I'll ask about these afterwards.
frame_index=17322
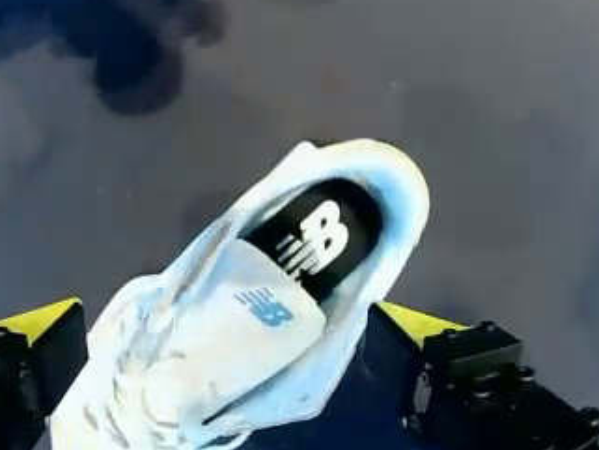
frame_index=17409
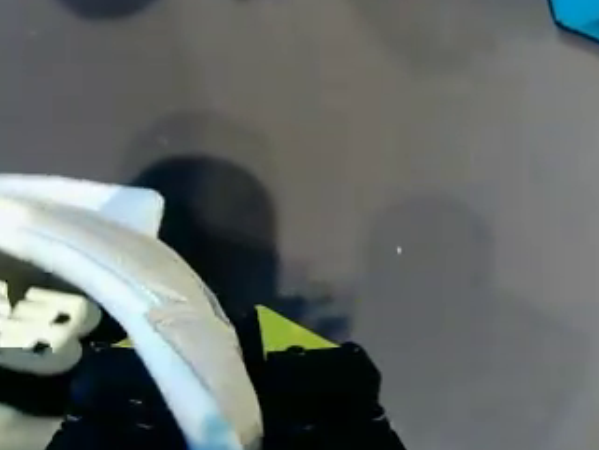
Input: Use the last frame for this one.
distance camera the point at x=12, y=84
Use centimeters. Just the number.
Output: 13.5
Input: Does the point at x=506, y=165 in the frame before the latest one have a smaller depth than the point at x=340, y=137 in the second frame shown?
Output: no
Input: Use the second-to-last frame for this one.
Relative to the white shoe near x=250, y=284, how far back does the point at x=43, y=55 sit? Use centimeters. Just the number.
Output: 6.7
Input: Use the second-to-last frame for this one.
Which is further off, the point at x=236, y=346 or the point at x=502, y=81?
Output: point at x=502, y=81
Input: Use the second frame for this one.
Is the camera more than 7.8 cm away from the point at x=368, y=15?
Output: yes
